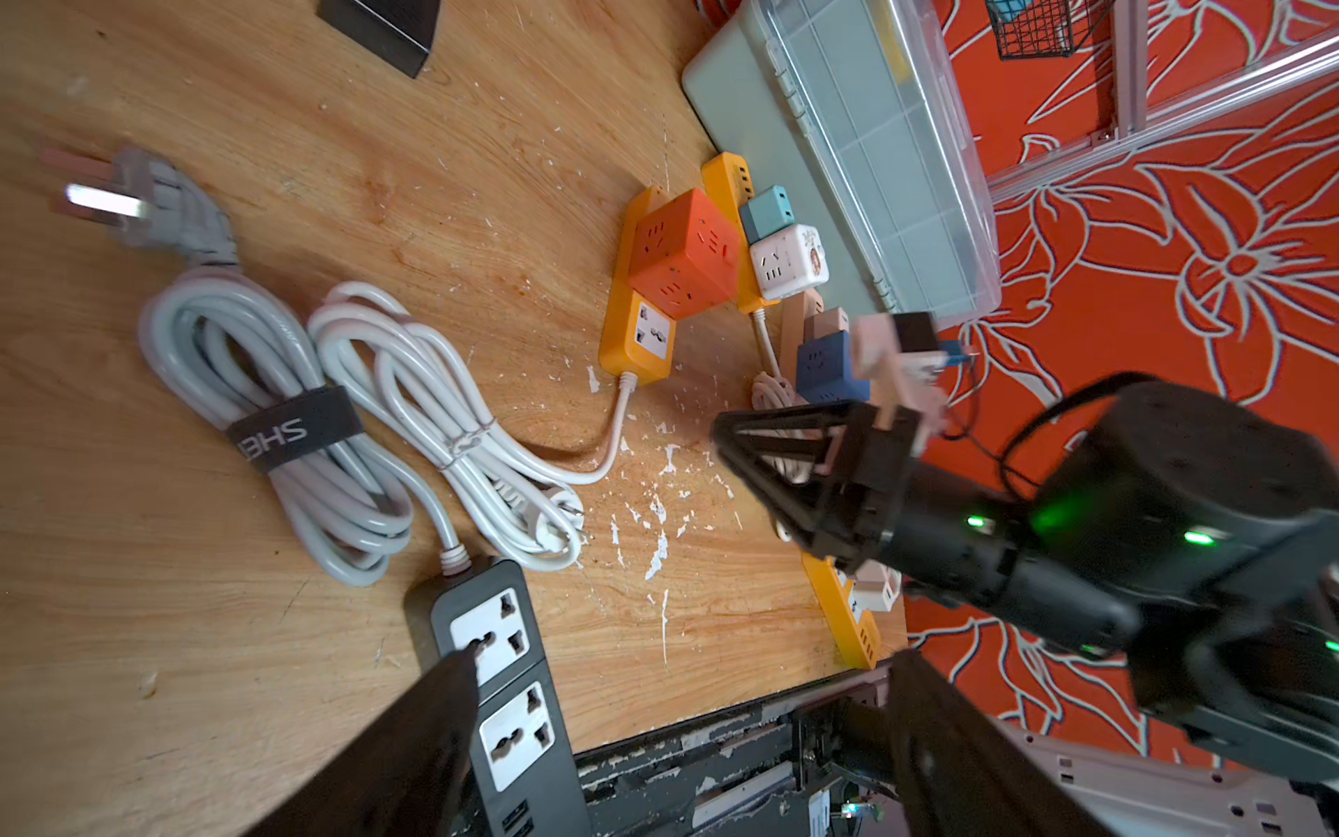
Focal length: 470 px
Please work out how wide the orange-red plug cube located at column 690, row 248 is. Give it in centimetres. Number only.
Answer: 8.9
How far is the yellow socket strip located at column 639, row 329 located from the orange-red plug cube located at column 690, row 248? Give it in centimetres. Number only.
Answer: 6.7
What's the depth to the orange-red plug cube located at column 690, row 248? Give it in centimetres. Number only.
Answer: 31.8
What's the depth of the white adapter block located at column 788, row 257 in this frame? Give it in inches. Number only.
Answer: 18.0
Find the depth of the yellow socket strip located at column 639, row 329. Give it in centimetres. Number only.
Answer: 34.9
